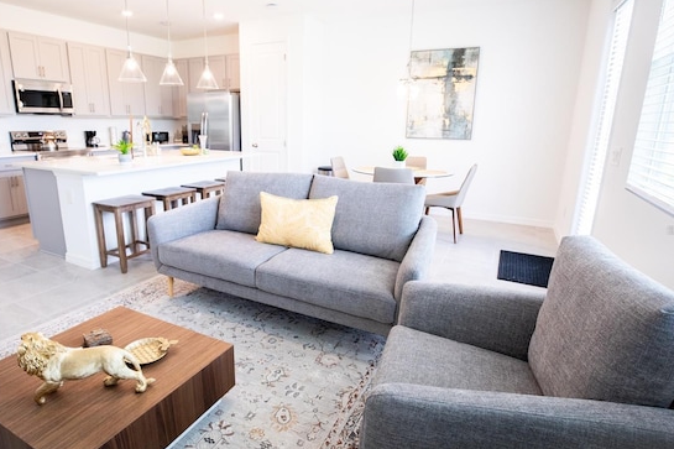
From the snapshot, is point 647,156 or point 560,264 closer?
point 560,264

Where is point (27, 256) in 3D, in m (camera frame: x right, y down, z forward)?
(-2.98, 0.31, 3.62)

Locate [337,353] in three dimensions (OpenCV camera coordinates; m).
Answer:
(0.00, 0.75, 2.26)

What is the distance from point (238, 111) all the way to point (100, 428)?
18.9 feet

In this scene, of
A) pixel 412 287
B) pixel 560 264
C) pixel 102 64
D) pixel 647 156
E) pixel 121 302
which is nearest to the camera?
pixel 560 264

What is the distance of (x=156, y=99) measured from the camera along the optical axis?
6859mm

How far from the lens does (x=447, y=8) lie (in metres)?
5.26

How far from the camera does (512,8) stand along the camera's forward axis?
504 cm

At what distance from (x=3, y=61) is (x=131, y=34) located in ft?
7.36

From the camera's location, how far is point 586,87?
438 cm

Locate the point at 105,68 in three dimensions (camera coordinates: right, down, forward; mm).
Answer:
(-3609, -2428, 5951)

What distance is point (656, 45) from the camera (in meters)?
2.31

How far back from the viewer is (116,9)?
517 centimetres

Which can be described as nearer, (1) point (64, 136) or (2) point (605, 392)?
(2) point (605, 392)

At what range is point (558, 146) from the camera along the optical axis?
5.16 m

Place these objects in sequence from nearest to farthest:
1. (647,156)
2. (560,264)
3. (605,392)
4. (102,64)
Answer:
(605,392) → (560,264) → (647,156) → (102,64)

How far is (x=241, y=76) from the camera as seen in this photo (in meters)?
6.03

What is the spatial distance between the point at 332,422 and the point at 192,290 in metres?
1.73

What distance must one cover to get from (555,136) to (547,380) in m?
4.72

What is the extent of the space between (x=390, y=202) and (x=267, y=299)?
101 cm

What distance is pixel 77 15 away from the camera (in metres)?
5.46

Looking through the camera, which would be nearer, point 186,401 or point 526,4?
point 186,401

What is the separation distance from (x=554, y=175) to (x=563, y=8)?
199cm
